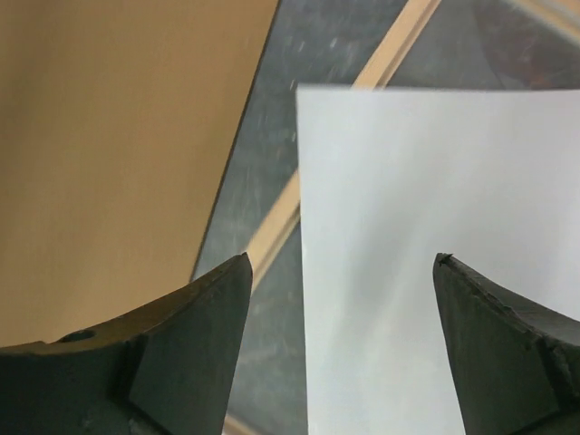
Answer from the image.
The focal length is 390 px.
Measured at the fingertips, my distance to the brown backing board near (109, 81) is 10.8 in.
